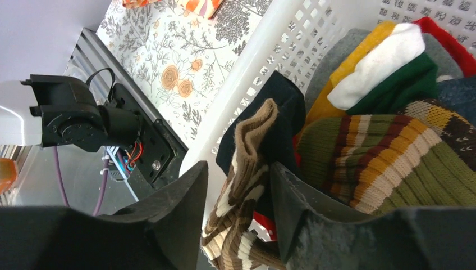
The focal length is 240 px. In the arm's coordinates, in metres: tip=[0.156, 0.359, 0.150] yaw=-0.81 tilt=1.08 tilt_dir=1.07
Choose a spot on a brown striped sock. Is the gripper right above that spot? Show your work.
Brown striped sock: pixel (247, 152)
Where the gripper would land: (304, 167)
Gap right in the picture ≈ 0.016 m (measured in the arm's xy plane; from this camera angle, the point appears left of the landing spot)
Gap up in the picture ≈ 0.008 m
Picture right, in the arm's axes = (cos(yaw), sin(yaw)) = (cos(-0.81), sin(-0.81)) = (0.689, -0.724)
Picture up, in the arm's axes = (-sin(yaw), cos(yaw)) = (0.724, 0.689)
Move = gap right × picture right + gap up × picture up = 0.016 × (0.689, -0.724) + 0.008 × (0.724, 0.689) = (0.017, -0.006) m
New position = tip + move = (0.156, 0.359) + (0.017, -0.006) = (0.173, 0.353) m
Distance to move = √(0.017² + (-0.006)²) = 0.018 m
Lined up (within 0.02 m)? 0.018 < 0.02, so yes
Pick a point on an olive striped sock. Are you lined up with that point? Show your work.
Olive striped sock: pixel (381, 152)
Where the gripper would land: (304, 167)
Gap right in the picture ≈ 0.077 m
Gap up in the picture ≈ 0.010 m
Picture right, in the arm's axes = (cos(yaw), sin(yaw)) = (cos(-0.81), sin(-0.81)) = (0.689, -0.724)
Picture up, in the arm's axes = (-sin(yaw), cos(yaw)) = (0.724, 0.689)
Move = gap right × picture right + gap up × picture up = 0.077 × (0.689, -0.724) + 0.010 × (0.724, 0.689) = (0.060, -0.049) m
New position = tip + move = (0.156, 0.359) + (0.060, -0.049) = (0.216, 0.310) m
Distance to move = √(0.060² + (-0.049)²) = 0.077 m
Lined up (within 0.02 m)? 0.077 ≥ 0.02, so no
